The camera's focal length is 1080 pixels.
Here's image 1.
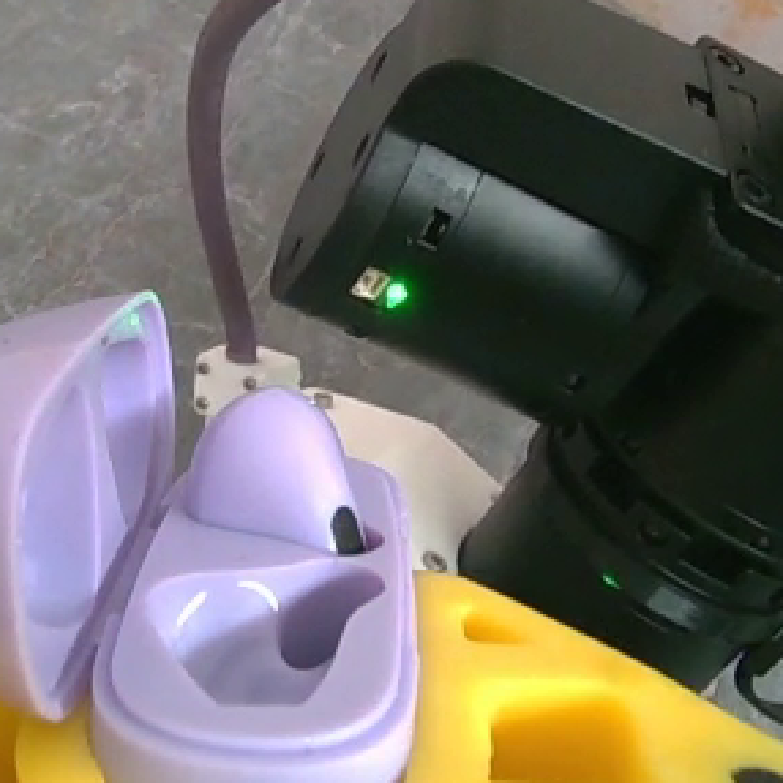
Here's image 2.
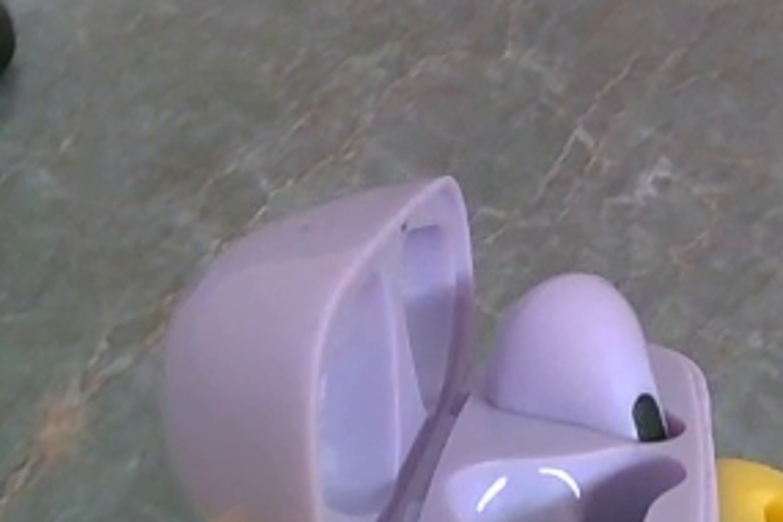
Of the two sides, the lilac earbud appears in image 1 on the left.
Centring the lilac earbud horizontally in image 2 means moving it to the left.
